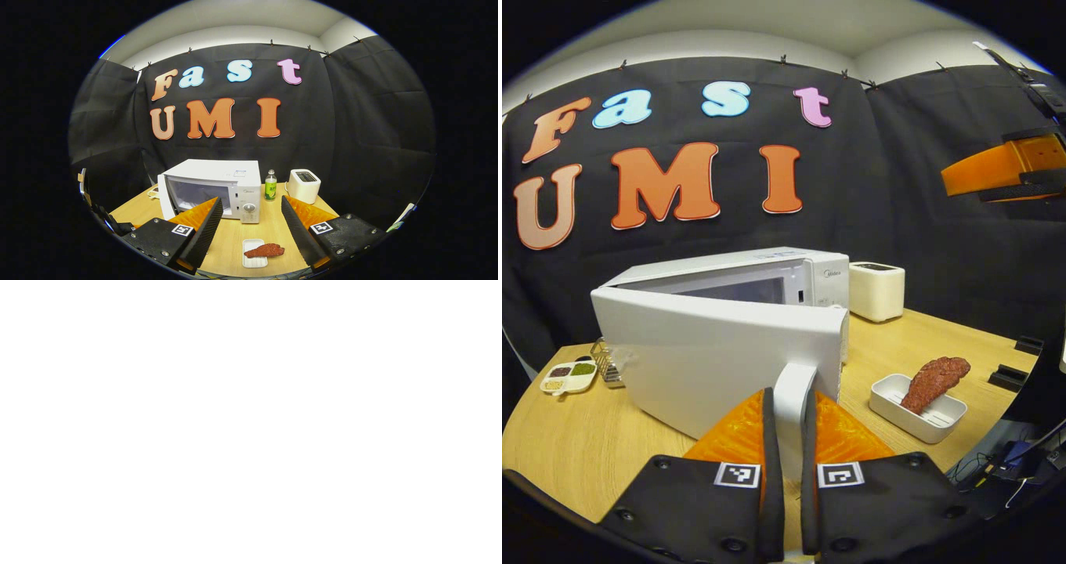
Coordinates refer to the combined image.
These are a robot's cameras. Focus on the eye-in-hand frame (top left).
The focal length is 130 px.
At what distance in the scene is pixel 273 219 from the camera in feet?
1.527

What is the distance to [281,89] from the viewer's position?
840mm

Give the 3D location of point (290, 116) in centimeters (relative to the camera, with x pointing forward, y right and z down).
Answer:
(88.4, 30.2, -22.5)

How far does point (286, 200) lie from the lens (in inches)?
5.38

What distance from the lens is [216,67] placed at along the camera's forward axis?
2.593ft

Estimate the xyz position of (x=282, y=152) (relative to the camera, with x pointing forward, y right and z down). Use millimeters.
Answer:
(921, 245, 76)

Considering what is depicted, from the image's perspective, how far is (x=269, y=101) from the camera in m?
0.848

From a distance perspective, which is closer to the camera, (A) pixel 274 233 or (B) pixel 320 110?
(A) pixel 274 233

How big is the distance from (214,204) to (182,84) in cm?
106.2

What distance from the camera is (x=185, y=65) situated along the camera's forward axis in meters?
0.776

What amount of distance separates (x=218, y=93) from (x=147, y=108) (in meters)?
0.757

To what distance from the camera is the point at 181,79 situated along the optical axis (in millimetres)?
795

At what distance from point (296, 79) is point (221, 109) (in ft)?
2.169

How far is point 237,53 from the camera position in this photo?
0.775 metres

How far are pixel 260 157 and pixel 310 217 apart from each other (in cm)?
83.0

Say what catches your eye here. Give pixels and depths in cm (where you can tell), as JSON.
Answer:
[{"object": "green-labelled bottle", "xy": [270, 190], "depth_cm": 61.9}, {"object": "white toaster", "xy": [304, 186], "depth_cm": 53.3}, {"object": "microwave", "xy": [233, 181], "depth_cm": 42.5}, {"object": "door", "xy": [166, 202], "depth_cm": 32.9}, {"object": "meat", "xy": [264, 250]}]

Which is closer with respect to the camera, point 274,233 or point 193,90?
point 274,233

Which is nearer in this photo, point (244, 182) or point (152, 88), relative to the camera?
point (244, 182)
